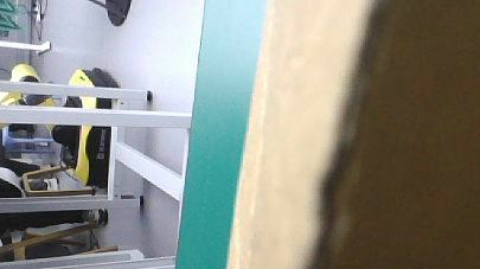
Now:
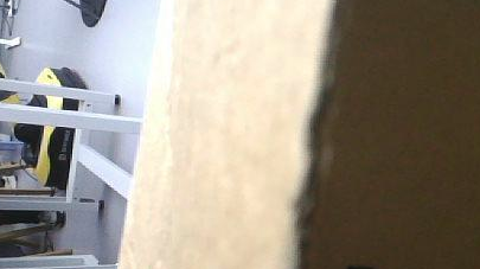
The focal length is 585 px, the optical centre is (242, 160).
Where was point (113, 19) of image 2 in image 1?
[139, 17]
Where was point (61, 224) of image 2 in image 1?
[104, 222]
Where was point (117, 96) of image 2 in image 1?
[149, 92]
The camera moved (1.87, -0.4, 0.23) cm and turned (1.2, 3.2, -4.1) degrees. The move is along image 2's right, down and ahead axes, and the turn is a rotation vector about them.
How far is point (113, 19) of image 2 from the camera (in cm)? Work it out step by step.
Match in image 1: (139, 17)
Lens distortion: small
Corrected for the turn = (139, 17) rotated by (-1.2, -3.2, 4.1) degrees = (116, 20)
Shift in x = 116 − 113 = 3 px, too small to triangulate
Depth ≈ 352.8 cm
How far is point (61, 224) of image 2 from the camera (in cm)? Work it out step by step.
Match in image 1: (104, 222)
Lens distortion: small
Corrected for the turn = (104, 222) rotated by (-1.2, -3.2, 4.1) degrees = (64, 224)
Shift in x = 64 − 61 = 3 px, too small to triangulate
Depth ≈ 416.9 cm
